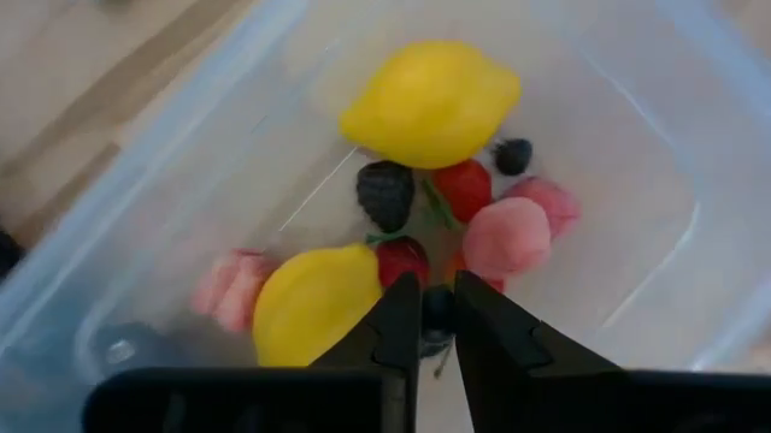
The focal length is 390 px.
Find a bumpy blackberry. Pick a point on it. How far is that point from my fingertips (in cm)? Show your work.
Where the fingertips would meet: at (425, 288), depth ≈ 11.0 cm
Bumpy blackberry: at (386, 191), depth ≈ 14.5 cm
Ahead = object depth − fingertip depth = 14.5 − 11.0 = 3.5 cm
Right of the fingertips ≈ -1.1 cm
Down from the fingertips ≈ -3.0 cm
Straight-line distance = √(ahead² + right² + down²) = √(3.5² + (-1.1)² + (-3.0)²) = 4.7 cm
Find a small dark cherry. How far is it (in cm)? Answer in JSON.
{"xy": [436, 308], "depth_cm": 9.4}
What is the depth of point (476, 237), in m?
0.137
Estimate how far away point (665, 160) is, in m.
0.173
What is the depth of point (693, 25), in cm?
16.9
